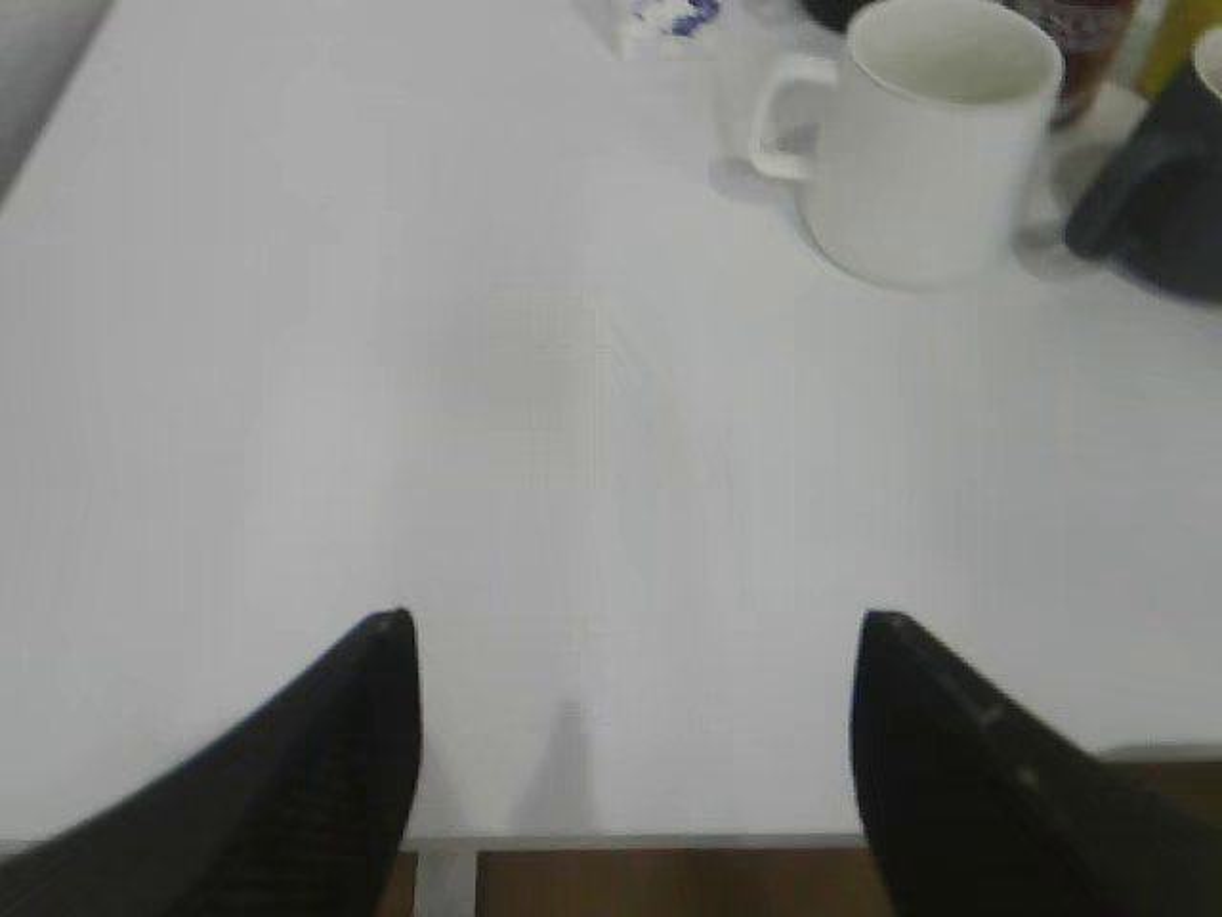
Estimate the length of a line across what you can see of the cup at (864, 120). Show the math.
Actual span ≈ 11.0 cm
Endpoints: (764, 87), (1029, 174)
Span in the image = √((1029 − 764)² + (174 − 87)²) = 279 px
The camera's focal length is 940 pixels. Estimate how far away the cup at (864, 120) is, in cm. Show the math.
Distance from the camera = focal length × actual span / span in the image = 940 × 11.0 / 279 = 37.1 cm
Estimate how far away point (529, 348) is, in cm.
38.2
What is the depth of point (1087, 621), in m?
0.309
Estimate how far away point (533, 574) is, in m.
0.319
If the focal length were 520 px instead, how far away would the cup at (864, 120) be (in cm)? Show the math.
Distance from the camera = focal length × actual span / span in the image = 520 × 11.0 / 279 = 20.5 cm
